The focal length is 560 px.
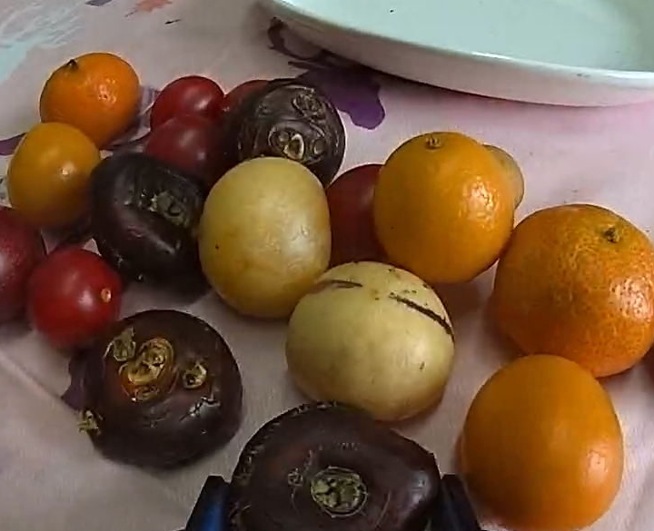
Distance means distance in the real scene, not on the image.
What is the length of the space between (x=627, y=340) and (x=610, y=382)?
0.023m

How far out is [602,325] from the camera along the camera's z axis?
11.9cm

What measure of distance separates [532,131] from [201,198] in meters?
0.135

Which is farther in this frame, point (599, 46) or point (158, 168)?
point (599, 46)

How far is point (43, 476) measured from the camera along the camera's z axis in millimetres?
128

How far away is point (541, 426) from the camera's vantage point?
102 millimetres

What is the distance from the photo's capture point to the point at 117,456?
0.406 feet

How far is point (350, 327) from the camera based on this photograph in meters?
0.122

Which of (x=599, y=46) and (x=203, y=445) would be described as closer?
(x=203, y=445)

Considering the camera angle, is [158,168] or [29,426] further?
[158,168]

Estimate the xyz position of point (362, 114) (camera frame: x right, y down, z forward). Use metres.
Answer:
(0.014, -0.061, 0.221)

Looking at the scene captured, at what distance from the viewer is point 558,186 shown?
193 millimetres

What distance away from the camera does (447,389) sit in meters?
0.140

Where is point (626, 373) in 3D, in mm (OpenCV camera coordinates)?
(83, 28, 138)

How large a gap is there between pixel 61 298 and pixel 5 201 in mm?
100

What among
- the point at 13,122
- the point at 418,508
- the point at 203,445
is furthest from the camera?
the point at 13,122

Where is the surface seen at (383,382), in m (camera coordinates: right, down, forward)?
(0.012, 0.025, 0.120)

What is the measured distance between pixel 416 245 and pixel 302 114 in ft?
0.215

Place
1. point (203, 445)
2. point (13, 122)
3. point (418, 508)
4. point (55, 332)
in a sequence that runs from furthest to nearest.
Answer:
point (13, 122) → point (55, 332) → point (203, 445) → point (418, 508)

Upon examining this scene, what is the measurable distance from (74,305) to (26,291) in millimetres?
22

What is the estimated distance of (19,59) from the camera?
30.7 cm

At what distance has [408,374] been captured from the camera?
12.0cm
